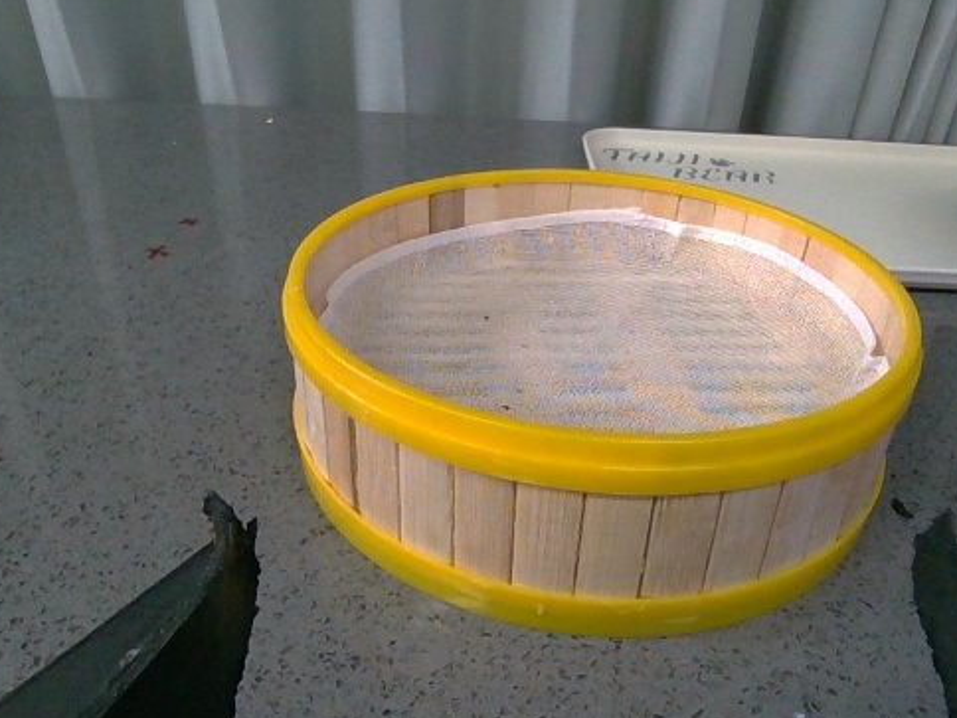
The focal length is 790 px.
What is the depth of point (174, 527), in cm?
25.2
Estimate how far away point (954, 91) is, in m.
0.69
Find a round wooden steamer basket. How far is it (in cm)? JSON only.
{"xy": [522, 523], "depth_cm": 20.4}
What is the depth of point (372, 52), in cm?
68.9
